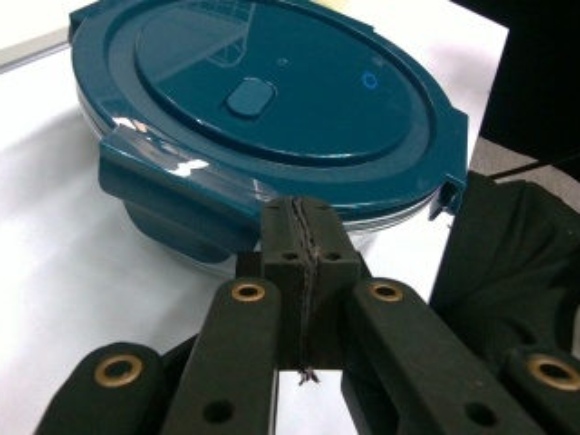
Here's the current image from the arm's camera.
Find the dark cloth. Give the pixel, then the depth in metres.
[526, 272], 0.299 metres
I need to know: is the surface at [127, 35] over 0.22 metres from the camera? True or false?
False.
